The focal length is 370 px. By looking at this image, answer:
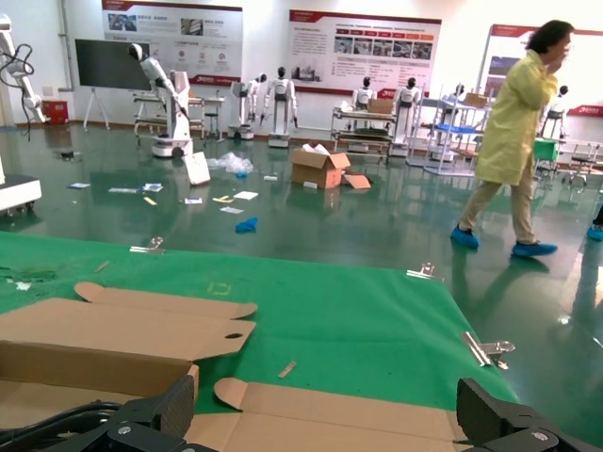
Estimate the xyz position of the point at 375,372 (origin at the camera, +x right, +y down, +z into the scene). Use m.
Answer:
(0.097, 0.195, 0.497)

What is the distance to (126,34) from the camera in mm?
6245

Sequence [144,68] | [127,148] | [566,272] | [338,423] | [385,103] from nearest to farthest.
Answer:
1. [338,423]
2. [566,272]
3. [144,68]
4. [127,148]
5. [385,103]

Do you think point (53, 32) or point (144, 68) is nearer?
point (144, 68)

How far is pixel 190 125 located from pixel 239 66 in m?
1.36

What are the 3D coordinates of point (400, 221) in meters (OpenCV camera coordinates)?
(0.934, -0.065, 3.546)

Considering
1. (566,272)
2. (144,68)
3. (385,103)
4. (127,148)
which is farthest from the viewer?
(385,103)

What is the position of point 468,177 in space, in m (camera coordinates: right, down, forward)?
(2.484, -0.768, 5.530)

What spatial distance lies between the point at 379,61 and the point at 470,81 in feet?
4.88

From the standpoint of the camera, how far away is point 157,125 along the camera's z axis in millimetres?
6435

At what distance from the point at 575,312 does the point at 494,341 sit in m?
0.72

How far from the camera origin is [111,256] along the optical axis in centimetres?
76.0

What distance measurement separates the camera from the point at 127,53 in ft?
20.10

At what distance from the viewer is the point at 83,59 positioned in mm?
6109

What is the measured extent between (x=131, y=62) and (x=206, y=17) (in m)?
1.48

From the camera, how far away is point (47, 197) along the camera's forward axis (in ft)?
11.04

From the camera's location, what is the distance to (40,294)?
23.88 inches

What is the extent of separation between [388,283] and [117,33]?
23.948ft

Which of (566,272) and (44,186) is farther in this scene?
(44,186)

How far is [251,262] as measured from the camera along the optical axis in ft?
2.60

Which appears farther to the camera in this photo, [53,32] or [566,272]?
[53,32]

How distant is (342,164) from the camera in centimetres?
442.1

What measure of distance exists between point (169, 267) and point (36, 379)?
323mm
